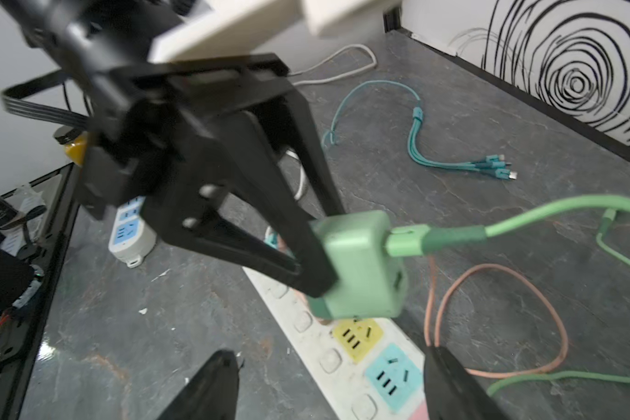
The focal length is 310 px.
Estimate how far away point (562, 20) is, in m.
0.40
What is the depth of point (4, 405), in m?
0.34
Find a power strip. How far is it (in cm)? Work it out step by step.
Pixel: (364, 363)
Opposite edges: (315, 381), (398, 328)
Apparent span = √((398 − 315)² + (381 − 328)²) = 98 px
Physical span ≈ 7.9 cm
Distance = focal length × physical span / apparent span = 310 × 7.9 / 98 = 25.0 cm
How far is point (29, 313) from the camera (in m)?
0.40
